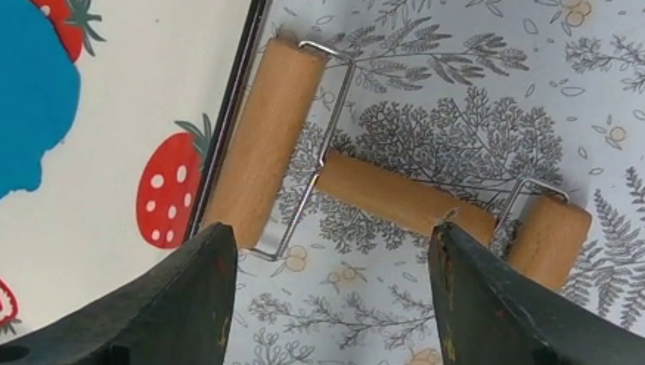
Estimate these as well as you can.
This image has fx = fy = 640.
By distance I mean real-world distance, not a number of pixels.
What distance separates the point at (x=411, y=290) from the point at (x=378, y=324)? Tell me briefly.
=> Close to 2.7 cm.
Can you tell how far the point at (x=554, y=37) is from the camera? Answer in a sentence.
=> Its depth is about 31.3 cm.
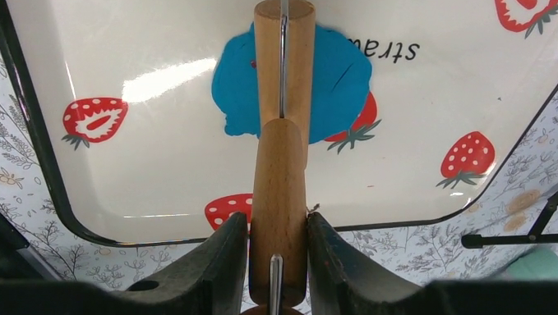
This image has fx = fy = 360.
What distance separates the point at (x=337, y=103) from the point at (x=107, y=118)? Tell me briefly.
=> Close to 14.6 cm.
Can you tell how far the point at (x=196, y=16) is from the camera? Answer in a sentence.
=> Its depth is about 19.1 cm.
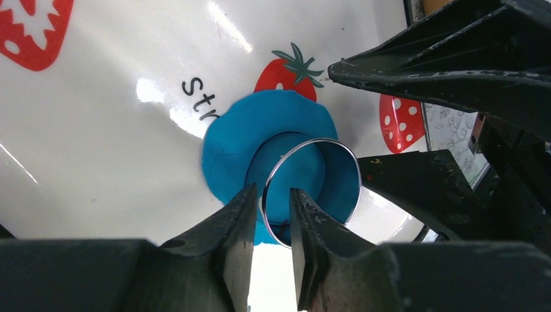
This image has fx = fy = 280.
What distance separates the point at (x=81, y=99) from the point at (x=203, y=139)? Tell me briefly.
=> Close to 6.0 cm.
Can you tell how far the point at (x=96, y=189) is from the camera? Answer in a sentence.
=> Its depth is about 13.7 cm.
